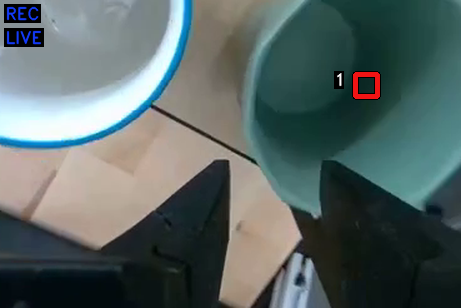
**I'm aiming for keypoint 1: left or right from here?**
right

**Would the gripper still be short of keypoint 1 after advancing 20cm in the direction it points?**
no

